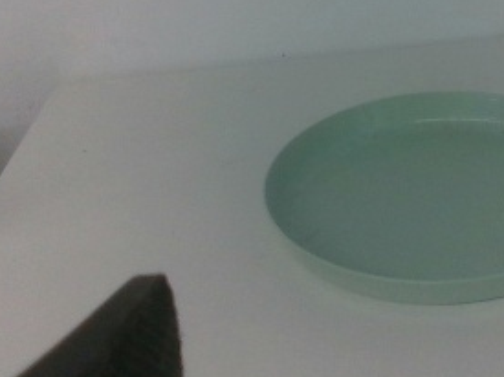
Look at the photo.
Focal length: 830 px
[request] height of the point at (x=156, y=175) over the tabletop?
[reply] 0 inches
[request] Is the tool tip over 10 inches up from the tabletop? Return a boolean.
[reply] False
